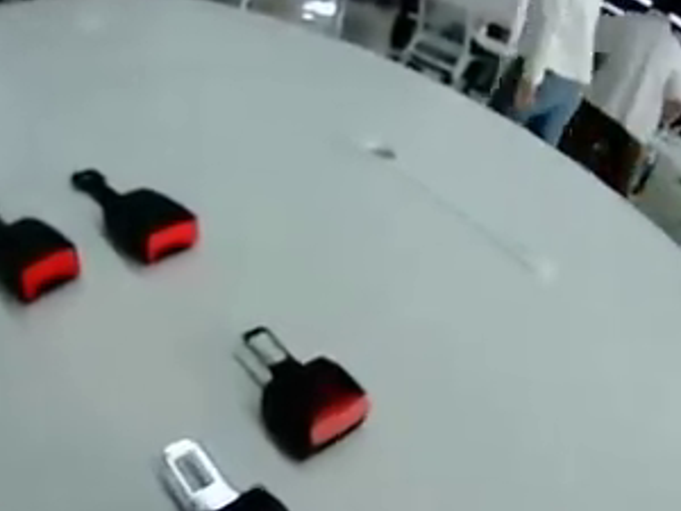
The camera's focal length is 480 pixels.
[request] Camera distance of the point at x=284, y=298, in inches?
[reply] 14 in
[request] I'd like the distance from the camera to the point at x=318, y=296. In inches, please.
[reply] 14 in
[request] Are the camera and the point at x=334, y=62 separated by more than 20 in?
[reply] Yes
